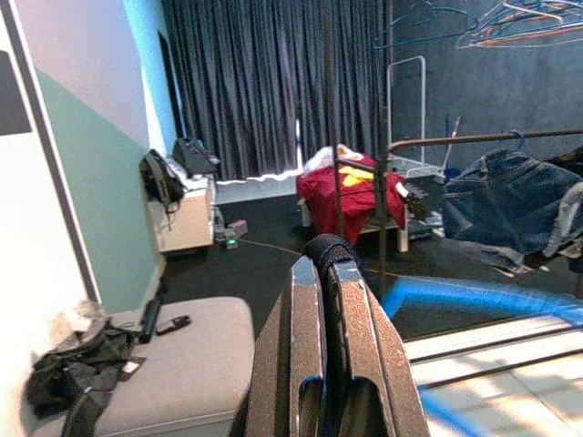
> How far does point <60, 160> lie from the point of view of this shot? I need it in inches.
47.1
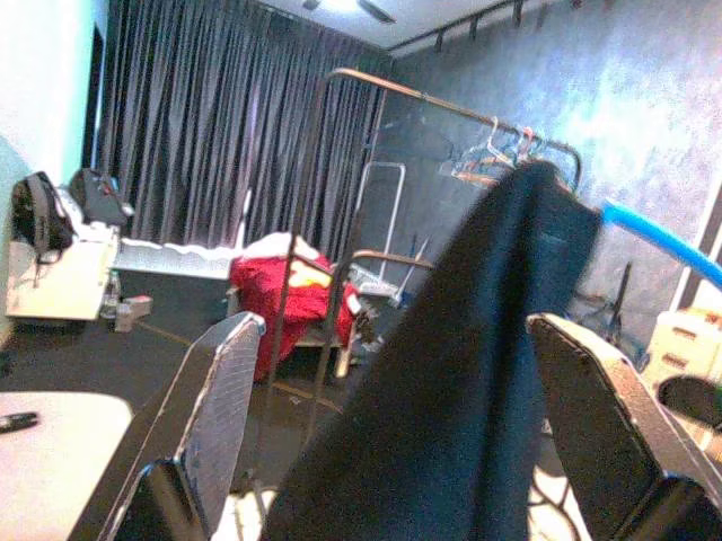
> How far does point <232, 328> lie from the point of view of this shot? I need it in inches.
3.7
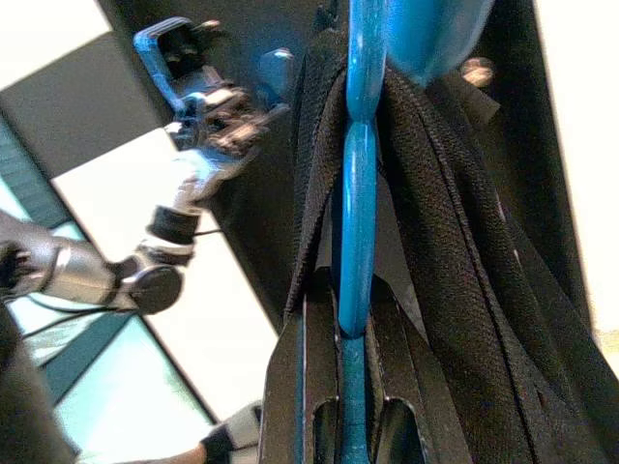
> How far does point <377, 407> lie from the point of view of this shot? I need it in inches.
2.6
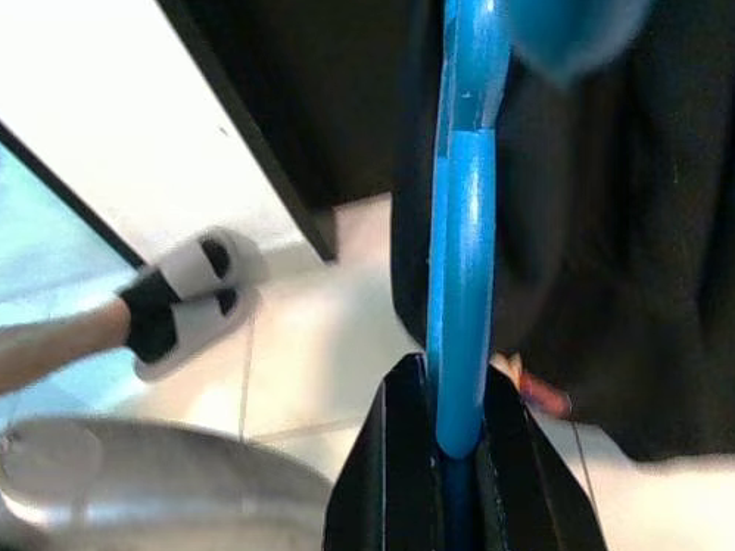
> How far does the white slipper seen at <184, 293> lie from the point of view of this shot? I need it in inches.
44.0
